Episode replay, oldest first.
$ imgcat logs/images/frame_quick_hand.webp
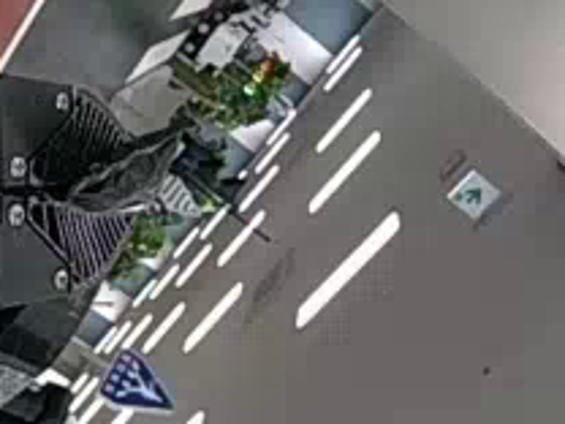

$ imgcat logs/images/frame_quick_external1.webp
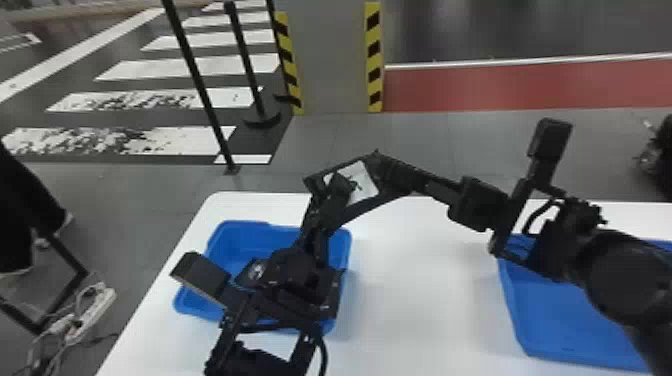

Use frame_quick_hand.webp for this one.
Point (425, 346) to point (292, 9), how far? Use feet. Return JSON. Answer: {"estimate_ft": 18.3}
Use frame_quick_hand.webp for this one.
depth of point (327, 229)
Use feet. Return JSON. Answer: {"estimate_ft": 18.6}
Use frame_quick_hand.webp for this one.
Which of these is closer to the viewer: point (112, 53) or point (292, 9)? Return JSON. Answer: {"estimate": "point (112, 53)"}
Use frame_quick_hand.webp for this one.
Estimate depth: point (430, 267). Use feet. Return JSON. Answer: {"estimate_ft": 11.6}
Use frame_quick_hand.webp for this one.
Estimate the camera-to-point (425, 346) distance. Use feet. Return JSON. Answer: {"estimate_ft": 10.1}
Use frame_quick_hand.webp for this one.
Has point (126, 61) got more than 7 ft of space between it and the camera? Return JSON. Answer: {"estimate": true}
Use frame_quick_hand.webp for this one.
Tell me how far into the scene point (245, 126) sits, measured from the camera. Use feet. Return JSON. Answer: {"estimate_ft": 25.5}
